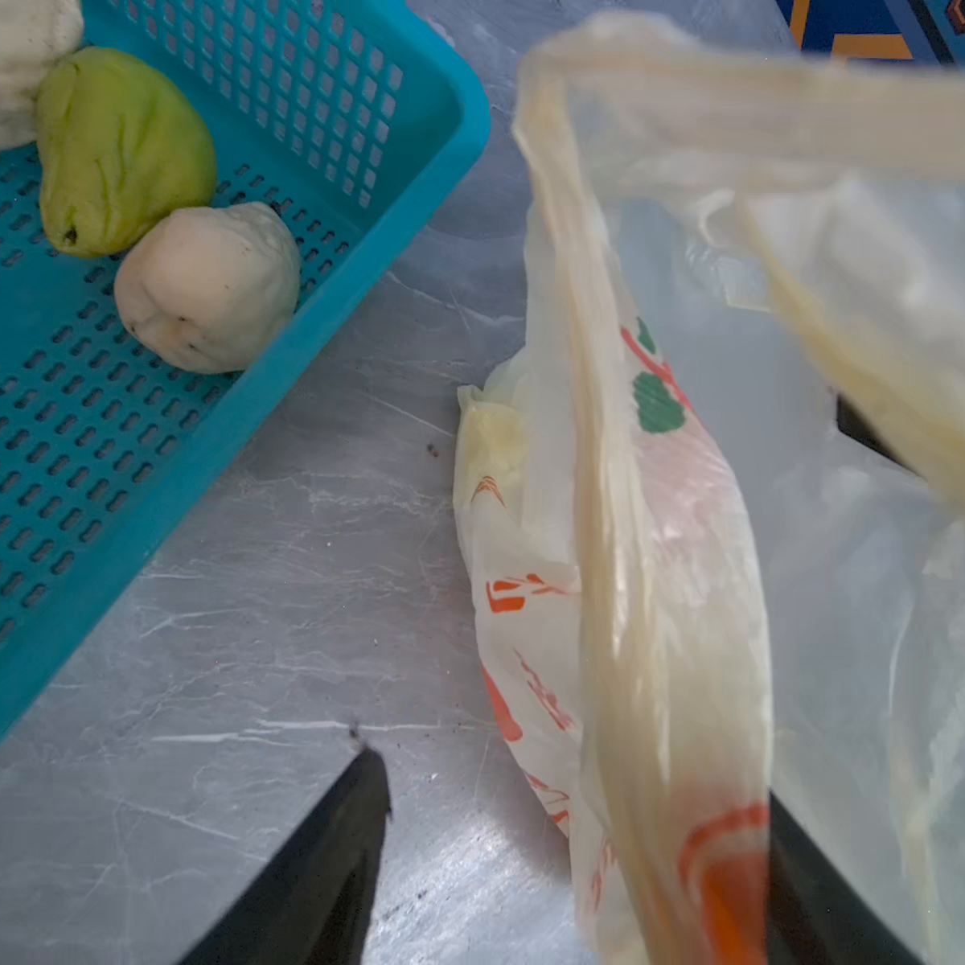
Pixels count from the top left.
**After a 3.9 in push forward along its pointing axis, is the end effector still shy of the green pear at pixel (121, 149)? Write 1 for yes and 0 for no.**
1

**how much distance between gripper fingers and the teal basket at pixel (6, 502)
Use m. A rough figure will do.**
The straight-line distance between the gripper tips and the teal basket at pixel (6, 502) is 0.27 m.

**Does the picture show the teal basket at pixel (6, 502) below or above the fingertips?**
The teal basket at pixel (6, 502) appears above the fingertips in the picture.

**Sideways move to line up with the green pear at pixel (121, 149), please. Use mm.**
The horizontal offset in the image from the tool tip to the green pear at pixel (121, 149) is 176 mm left.

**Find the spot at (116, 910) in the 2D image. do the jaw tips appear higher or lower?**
In the 2D image, the jaw tips appear higher than the spot at (116, 910).

